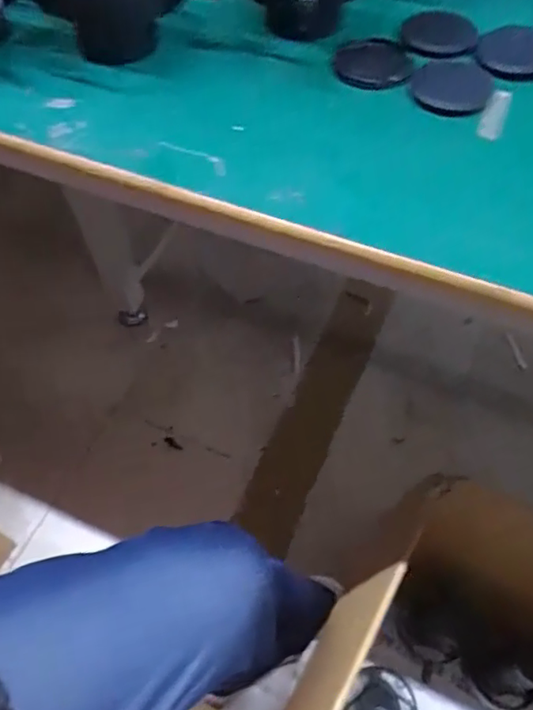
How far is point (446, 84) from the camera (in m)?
0.338
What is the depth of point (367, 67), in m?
0.356
